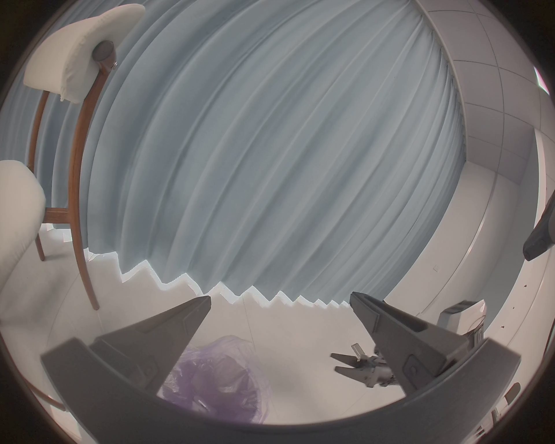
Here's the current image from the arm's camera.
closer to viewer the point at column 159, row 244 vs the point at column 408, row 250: The point at column 159, row 244.
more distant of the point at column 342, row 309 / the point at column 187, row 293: The point at column 342, row 309.
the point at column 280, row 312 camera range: 84 centimeters.
